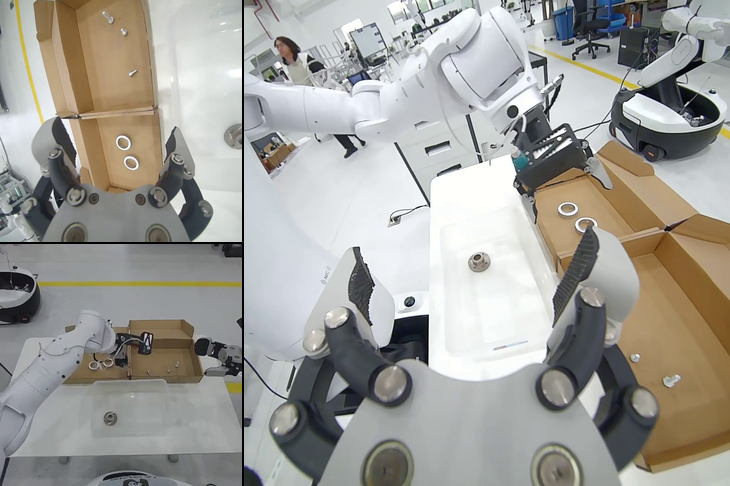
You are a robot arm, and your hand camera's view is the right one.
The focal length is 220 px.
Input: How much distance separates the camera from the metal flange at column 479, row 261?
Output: 21.1 inches
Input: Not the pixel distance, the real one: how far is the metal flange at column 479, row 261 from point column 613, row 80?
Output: 132.5 inches
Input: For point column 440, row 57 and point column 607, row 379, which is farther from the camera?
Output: point column 440, row 57
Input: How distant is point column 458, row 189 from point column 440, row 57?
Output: 20.5 inches
